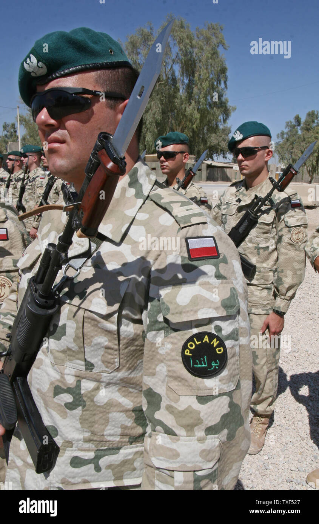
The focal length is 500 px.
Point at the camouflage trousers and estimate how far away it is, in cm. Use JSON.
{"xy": [264, 365], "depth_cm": 274.0}
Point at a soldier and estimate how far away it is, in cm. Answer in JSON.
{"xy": [267, 258], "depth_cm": 282.5}
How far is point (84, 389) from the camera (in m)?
1.45
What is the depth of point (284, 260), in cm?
272.1
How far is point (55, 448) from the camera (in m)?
1.47
